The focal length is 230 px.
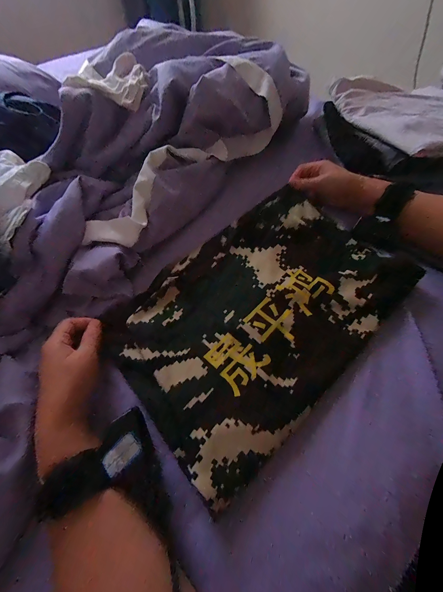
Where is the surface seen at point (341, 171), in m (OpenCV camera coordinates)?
(0.202, -0.209, 0.385)

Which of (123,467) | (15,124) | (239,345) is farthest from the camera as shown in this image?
(15,124)

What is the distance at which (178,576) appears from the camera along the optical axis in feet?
0.64

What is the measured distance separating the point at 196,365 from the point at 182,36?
63.7 cm

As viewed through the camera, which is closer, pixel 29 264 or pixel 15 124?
pixel 29 264

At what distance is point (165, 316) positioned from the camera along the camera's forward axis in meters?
0.31

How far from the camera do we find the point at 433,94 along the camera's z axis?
1.518 ft

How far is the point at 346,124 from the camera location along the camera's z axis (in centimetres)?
43.8

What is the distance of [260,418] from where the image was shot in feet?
0.80

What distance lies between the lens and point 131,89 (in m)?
0.38

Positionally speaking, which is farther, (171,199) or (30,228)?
(171,199)

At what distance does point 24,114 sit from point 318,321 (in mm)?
747

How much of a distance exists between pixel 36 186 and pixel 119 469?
15.89 inches

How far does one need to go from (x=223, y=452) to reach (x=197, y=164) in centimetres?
42.9

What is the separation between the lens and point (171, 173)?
15.04 inches

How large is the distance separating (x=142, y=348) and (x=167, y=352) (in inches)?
1.28

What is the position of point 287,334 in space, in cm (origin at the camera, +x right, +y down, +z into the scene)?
(8.5, 4.9, 29.5)

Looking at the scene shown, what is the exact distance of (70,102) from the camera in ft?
1.13

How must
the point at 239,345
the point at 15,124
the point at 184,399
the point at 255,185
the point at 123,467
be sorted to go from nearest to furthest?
the point at 123,467 < the point at 184,399 < the point at 239,345 < the point at 255,185 < the point at 15,124

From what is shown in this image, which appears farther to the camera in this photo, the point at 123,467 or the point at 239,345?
the point at 239,345

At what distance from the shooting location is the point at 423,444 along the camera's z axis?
24.5 cm

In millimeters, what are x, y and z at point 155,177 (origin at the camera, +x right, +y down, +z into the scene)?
(-104, -187, 362)

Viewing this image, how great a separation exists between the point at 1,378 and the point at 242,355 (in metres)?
0.26
